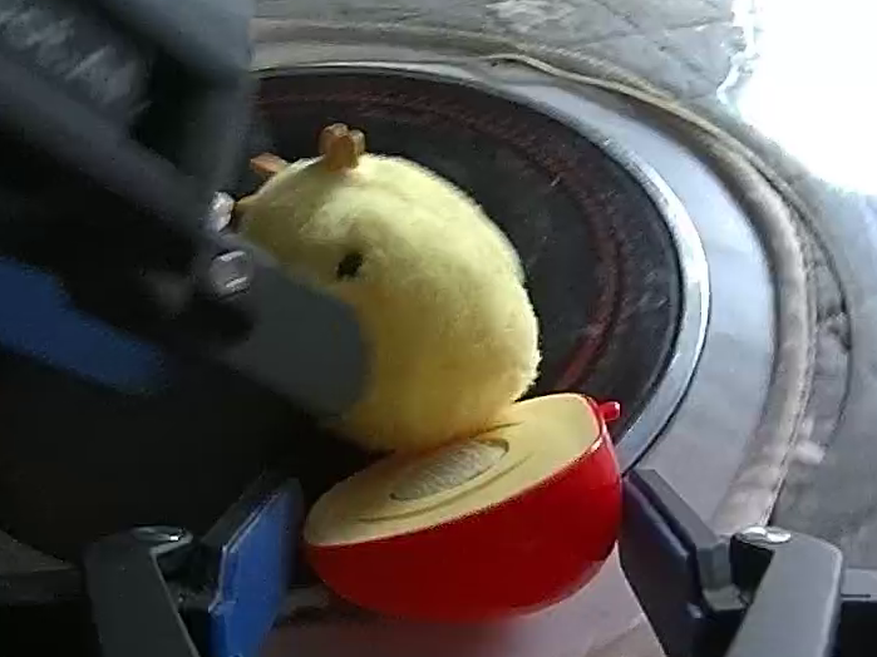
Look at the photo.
Which one's nearer, the red half-apple toy or the yellow plush chick? Answer: The red half-apple toy, by the look of it.
How far does the red half-apple toy extend at its longest in metres? Roughly is fine. Answer: Around 0.04 meters, longest side.
